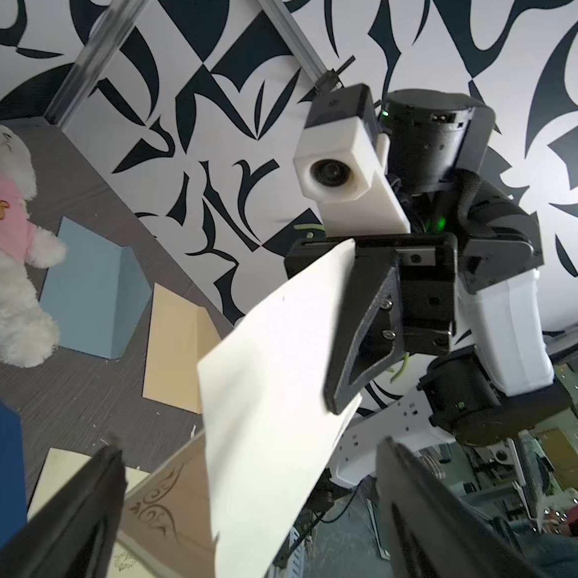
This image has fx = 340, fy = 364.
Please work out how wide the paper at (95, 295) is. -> About 16.0cm
